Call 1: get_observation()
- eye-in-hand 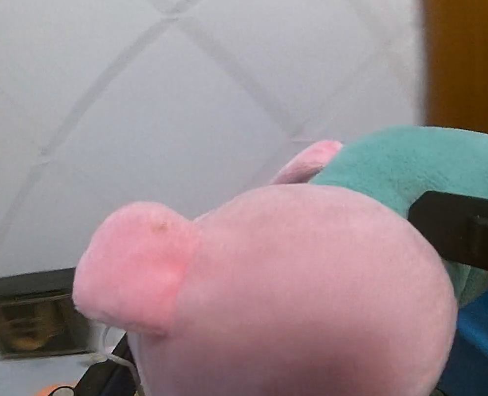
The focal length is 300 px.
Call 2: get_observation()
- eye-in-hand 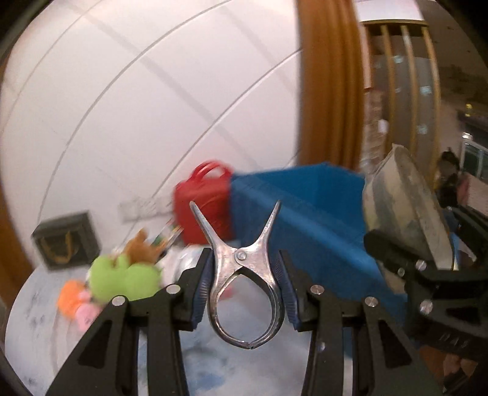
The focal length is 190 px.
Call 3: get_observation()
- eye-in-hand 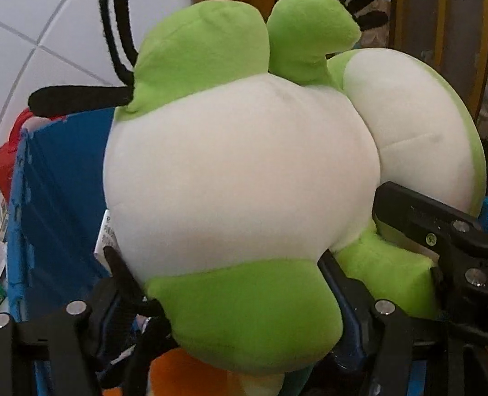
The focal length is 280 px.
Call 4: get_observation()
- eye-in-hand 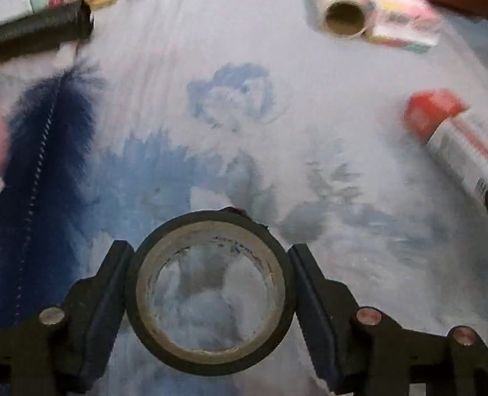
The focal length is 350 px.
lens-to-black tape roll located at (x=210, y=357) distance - 9.5 cm
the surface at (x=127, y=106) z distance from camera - 20.5 cm
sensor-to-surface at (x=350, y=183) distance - 19.7 cm
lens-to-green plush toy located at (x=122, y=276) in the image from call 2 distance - 35.6 cm
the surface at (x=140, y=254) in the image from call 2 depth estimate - 46.2 cm
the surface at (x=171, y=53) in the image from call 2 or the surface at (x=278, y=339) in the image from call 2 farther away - the surface at (x=171, y=53) in the image from call 2
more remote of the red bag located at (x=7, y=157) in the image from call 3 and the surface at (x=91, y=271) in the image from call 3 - the red bag located at (x=7, y=157) in the image from call 3
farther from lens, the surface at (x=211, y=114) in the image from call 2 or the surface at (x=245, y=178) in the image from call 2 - the surface at (x=211, y=114) in the image from call 2
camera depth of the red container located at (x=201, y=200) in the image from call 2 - 59.2 cm
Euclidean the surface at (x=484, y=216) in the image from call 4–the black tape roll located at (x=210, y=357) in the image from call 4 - 20.5 cm
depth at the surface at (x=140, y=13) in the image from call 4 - 25.7 cm
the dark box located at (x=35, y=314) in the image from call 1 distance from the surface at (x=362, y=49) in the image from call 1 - 100.5 cm
